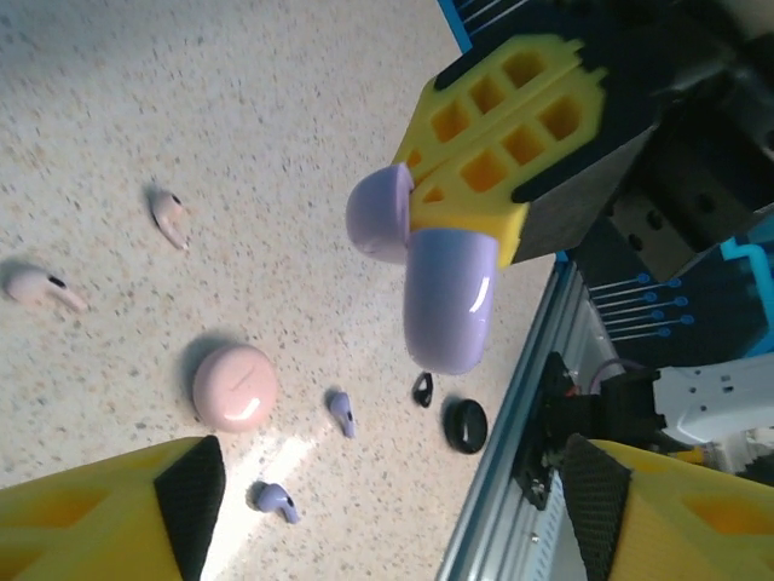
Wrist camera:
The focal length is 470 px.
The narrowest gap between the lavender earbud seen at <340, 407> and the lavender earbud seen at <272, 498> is 63 mm.
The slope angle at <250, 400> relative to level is 4°.
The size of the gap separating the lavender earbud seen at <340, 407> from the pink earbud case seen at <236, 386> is 59 mm.
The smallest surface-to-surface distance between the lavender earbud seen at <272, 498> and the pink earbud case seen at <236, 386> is 39 mm.
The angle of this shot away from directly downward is 50°.
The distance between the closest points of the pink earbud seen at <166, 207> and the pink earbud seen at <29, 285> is 58 mm.
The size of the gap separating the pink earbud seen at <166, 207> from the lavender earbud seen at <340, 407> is 138 mm.
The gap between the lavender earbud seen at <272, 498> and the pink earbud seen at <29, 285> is 137 mm.
